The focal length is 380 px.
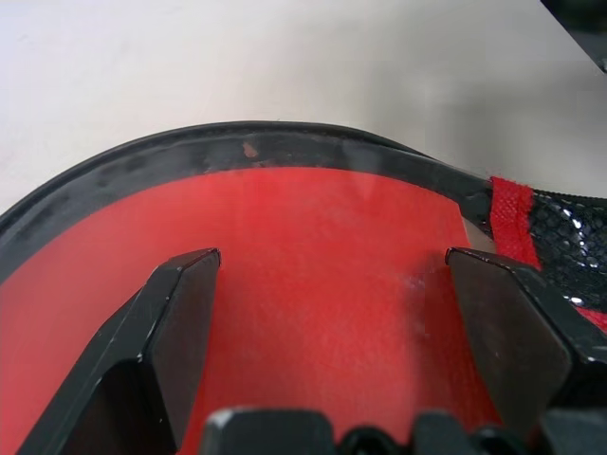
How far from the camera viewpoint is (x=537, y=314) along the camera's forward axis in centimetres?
6.6

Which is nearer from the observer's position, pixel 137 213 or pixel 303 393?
pixel 303 393

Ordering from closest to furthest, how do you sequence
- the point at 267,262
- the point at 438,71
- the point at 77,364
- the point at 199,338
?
1. the point at 77,364
2. the point at 199,338
3. the point at 267,262
4. the point at 438,71

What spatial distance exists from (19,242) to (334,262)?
0.335 feet

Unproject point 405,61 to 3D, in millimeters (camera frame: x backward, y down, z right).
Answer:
(-194, -89, 53)

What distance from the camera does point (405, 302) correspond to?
0.101 metres

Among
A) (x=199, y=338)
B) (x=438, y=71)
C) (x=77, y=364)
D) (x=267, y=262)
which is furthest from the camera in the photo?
(x=438, y=71)

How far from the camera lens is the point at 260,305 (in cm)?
10.4

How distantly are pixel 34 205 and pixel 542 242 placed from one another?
0.160m

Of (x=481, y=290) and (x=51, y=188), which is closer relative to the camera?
(x=481, y=290)

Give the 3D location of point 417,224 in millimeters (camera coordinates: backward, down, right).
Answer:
(-114, -2, 35)

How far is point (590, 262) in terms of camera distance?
0.100 meters

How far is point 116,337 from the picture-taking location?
62 mm

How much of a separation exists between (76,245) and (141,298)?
2.58 inches

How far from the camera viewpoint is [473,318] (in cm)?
8.9

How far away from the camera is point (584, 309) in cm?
9.7

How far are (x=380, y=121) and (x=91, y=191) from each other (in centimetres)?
11.8

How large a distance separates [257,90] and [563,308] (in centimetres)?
15.8

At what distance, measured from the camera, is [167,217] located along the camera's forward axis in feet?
0.414

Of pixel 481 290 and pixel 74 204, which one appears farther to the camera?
pixel 74 204

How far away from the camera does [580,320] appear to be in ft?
0.206

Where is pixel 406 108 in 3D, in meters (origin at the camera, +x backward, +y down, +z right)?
(-0.169, -0.056, 0.046)

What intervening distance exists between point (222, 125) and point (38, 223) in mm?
71
